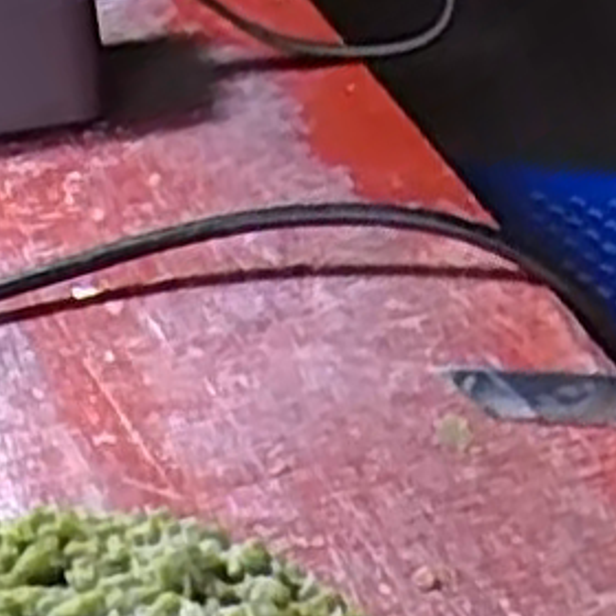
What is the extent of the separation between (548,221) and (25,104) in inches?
21.56

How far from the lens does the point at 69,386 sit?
0.288 m

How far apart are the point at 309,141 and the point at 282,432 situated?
115mm

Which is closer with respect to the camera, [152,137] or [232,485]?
[232,485]

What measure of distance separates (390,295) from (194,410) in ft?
0.178

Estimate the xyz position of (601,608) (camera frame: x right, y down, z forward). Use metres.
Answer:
(0.048, 0.049, 0.233)

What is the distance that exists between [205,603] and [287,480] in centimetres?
8.6

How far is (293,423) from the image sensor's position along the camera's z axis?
0.276m

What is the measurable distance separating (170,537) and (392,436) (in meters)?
0.090

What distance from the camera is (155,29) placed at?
0.436 m

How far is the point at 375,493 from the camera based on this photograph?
258mm

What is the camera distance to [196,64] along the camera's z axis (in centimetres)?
40.4

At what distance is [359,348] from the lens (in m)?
0.293

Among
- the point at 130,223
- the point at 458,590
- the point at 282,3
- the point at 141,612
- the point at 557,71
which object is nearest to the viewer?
the point at 141,612

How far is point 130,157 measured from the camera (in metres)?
0.364

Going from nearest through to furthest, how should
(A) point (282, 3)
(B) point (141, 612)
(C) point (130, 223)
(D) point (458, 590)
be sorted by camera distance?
1. (B) point (141, 612)
2. (D) point (458, 590)
3. (C) point (130, 223)
4. (A) point (282, 3)

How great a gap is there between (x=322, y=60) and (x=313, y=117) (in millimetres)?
30

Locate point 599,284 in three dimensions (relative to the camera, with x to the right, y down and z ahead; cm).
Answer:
(16.5, -1.2, 82.5)

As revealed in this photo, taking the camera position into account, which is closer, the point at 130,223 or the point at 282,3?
the point at 130,223

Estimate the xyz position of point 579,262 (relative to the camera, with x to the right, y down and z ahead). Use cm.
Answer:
(15.7, -2.6, 84.4)

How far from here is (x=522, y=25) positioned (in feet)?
5.788

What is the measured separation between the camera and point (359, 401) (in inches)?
10.99

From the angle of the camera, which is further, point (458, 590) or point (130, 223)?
point (130, 223)
